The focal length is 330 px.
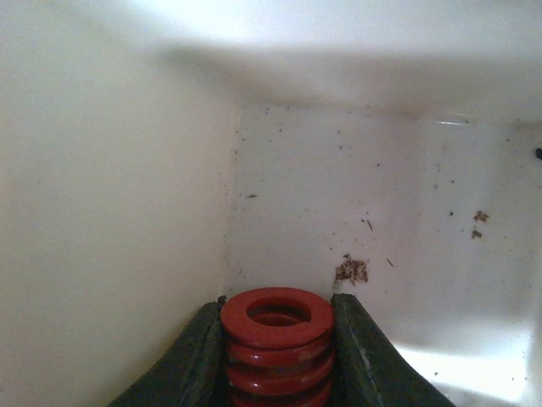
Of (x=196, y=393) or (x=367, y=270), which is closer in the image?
(x=196, y=393)

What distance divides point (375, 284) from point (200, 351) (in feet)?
0.17

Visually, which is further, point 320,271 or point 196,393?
point 320,271

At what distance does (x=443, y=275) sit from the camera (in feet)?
0.30

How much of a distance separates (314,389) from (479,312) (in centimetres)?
5.2

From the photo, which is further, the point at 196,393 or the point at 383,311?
the point at 383,311

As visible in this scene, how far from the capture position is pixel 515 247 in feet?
0.29

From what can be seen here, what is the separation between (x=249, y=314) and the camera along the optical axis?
92mm

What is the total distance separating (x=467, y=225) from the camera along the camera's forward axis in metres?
0.09

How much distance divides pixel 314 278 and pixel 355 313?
2.1cm

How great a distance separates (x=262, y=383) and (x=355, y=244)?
1.73 inches

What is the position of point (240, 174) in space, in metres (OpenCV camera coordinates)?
(-0.008, -0.008, 0.098)

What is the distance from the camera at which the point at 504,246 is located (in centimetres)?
8.8

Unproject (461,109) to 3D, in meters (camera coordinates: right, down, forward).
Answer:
(0.049, -0.023, 0.083)

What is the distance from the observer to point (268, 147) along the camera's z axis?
95 mm

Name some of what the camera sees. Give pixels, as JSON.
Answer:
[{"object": "large spring", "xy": [278, 320]}, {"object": "white bin", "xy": [109, 211]}]

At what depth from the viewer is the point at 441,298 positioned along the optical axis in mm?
92

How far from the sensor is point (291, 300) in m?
0.09
